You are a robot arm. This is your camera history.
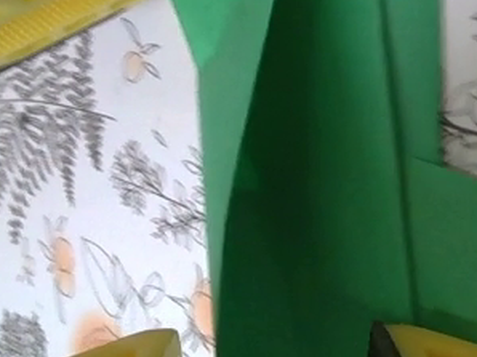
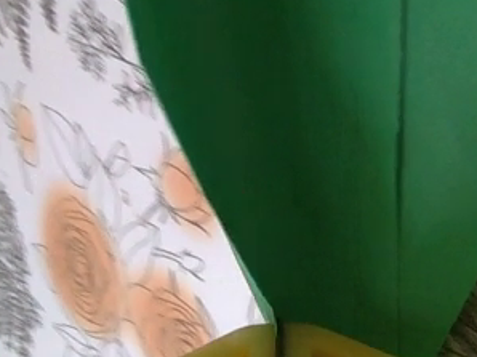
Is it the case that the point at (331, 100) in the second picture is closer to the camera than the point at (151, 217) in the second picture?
Yep.
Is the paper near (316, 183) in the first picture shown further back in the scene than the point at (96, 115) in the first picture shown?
Nope.
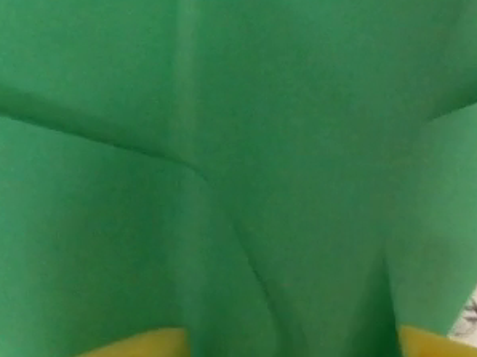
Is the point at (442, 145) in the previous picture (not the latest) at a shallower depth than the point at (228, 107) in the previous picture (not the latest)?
Yep.
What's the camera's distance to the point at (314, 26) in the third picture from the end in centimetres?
Approx. 11.0cm.
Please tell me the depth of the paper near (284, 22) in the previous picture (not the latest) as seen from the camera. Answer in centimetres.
Approx. 9.7cm.
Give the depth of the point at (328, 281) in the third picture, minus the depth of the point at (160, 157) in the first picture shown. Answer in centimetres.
-6.4cm.
